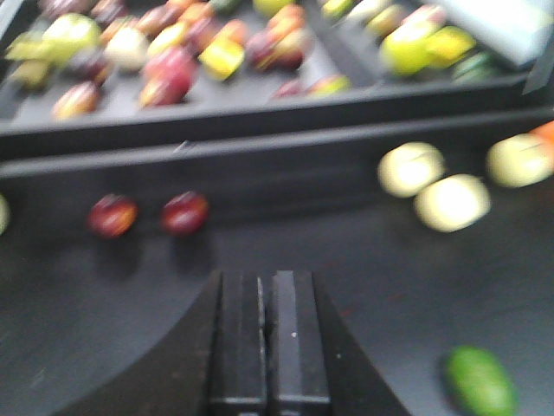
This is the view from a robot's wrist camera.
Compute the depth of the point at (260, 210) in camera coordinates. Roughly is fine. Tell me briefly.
71 cm, roughly.
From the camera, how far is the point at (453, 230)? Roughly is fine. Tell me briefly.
Estimated at 68 cm.
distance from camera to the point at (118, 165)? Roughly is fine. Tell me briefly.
The depth is 69 cm.
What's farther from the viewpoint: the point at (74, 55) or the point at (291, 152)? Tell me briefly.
It would be the point at (74, 55).
